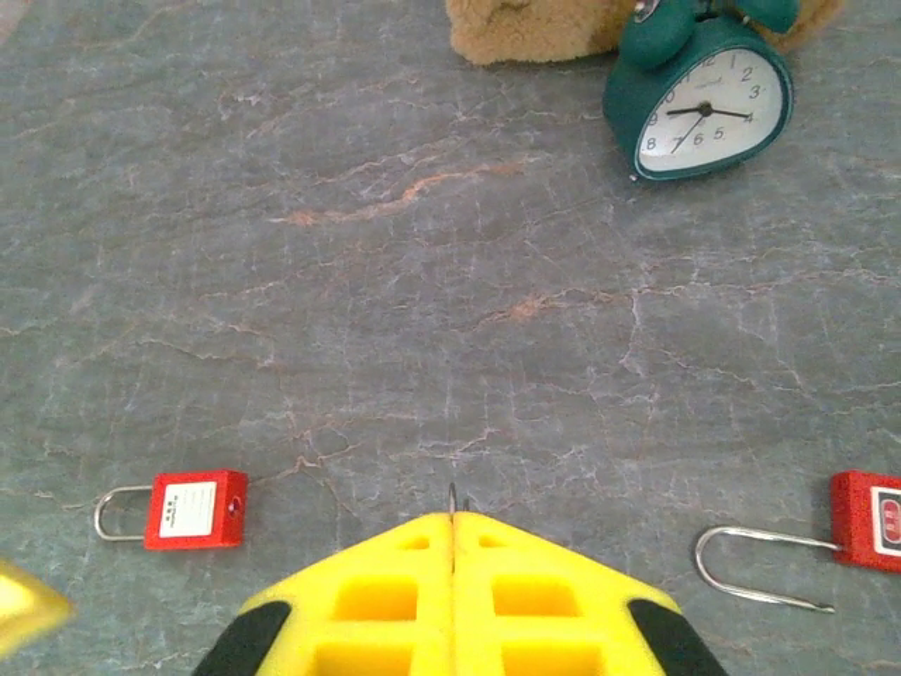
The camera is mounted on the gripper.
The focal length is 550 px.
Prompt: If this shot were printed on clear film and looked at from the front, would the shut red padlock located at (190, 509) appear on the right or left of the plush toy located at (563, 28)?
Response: left

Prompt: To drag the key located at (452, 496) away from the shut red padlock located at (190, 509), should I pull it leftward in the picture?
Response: no

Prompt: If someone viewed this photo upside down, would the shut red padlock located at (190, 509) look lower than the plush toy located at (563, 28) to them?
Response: no

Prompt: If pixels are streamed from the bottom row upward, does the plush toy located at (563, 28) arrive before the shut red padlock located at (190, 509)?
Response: no

